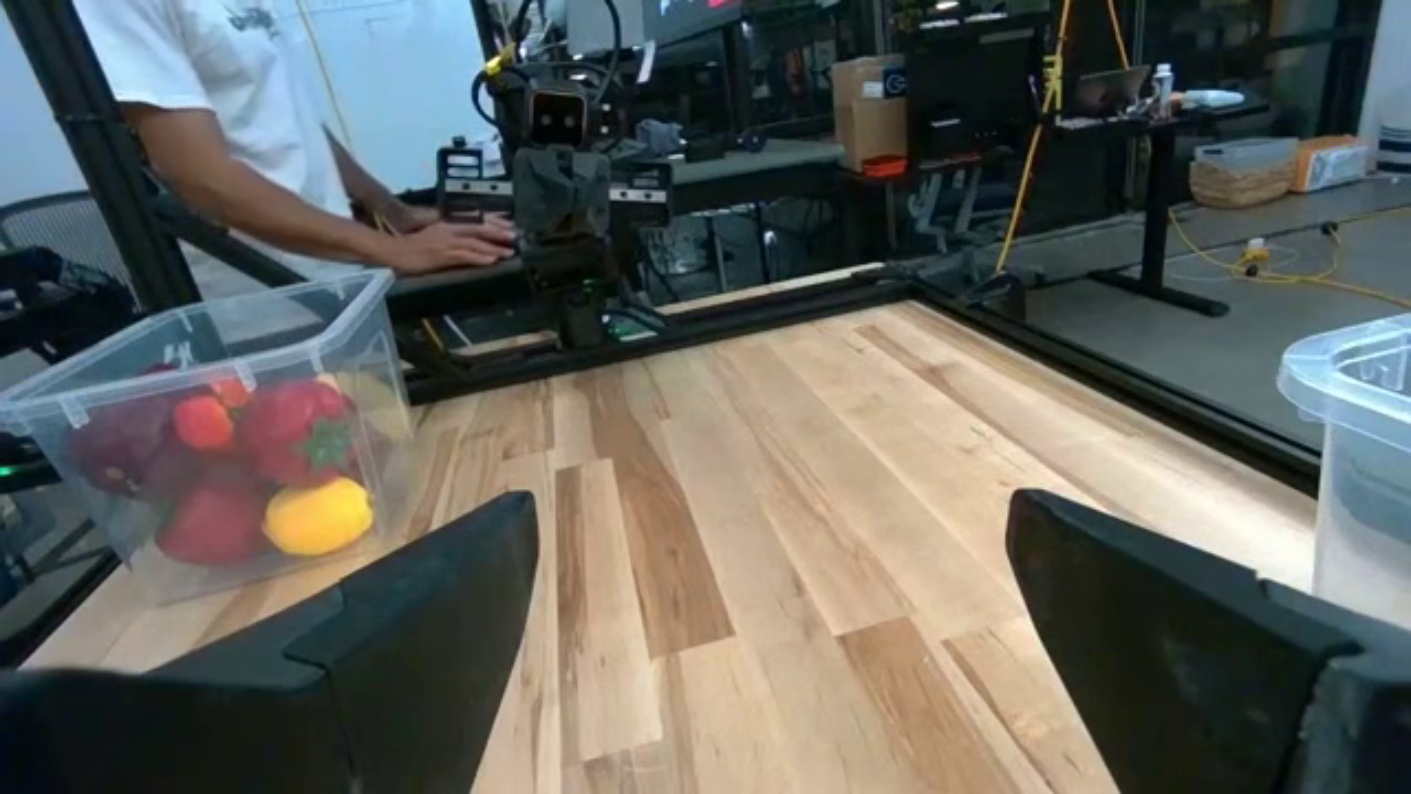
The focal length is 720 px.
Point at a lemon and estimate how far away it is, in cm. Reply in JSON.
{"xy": [316, 517], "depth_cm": 46.1}
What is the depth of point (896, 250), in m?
3.446
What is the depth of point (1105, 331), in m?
2.910
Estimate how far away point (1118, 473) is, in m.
0.433
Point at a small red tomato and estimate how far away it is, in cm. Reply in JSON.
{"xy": [203, 420], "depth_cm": 40.8}
